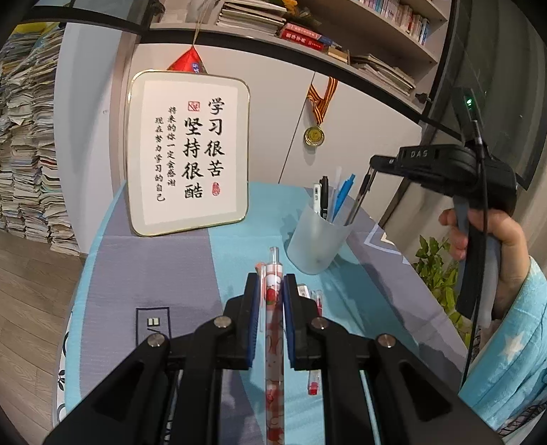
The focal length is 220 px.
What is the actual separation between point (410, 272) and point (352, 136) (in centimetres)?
48.1

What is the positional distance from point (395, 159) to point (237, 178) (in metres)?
0.236

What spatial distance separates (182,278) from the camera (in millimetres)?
245

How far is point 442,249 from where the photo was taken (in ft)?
2.126

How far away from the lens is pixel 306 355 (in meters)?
0.064

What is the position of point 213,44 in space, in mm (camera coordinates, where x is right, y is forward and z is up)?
(-161, 419, 477)

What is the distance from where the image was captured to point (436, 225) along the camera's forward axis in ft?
2.363

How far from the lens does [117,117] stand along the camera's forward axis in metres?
0.435

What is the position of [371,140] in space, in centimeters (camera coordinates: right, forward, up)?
(34.8, 68.0, 29.2)

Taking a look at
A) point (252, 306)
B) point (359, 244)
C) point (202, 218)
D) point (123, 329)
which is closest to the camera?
point (252, 306)

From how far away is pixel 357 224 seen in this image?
18.71 inches

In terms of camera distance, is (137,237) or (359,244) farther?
(359,244)

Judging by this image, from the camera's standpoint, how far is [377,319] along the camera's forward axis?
0.271 meters

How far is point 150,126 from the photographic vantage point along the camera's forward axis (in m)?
0.241

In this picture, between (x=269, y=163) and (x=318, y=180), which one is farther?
(x=318, y=180)

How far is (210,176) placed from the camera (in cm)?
31.4

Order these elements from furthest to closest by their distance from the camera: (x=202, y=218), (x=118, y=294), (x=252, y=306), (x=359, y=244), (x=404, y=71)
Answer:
(x=404, y=71), (x=359, y=244), (x=202, y=218), (x=118, y=294), (x=252, y=306)

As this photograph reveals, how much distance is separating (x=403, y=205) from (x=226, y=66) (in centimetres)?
92.1

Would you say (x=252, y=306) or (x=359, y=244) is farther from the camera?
(x=359, y=244)

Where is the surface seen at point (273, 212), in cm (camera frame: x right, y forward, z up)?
(0.0, 42.2, 2.0)

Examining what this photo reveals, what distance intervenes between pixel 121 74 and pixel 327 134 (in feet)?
2.132

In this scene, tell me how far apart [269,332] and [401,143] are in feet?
2.845

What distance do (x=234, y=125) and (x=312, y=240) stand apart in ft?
0.699
